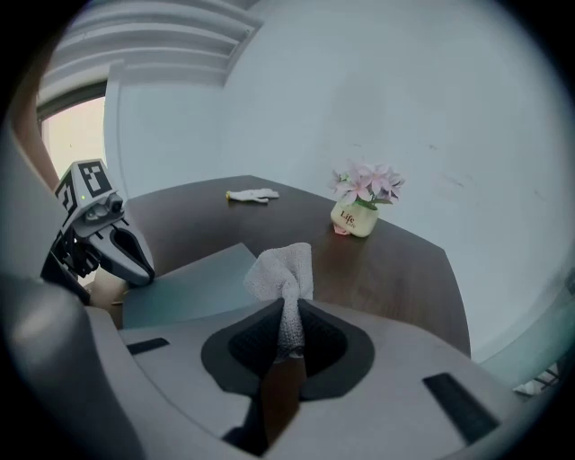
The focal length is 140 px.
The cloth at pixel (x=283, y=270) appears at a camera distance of 12.6 centimetres.
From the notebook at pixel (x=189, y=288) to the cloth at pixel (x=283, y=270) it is 14.3 centimetres.
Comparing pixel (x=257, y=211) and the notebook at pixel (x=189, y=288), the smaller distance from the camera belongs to the notebook at pixel (x=189, y=288).
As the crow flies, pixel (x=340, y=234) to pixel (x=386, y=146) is 40.2 centimetres.
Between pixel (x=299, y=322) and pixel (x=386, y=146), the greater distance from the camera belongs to pixel (x=386, y=146).
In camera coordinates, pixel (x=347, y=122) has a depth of 45.7 centimetres.
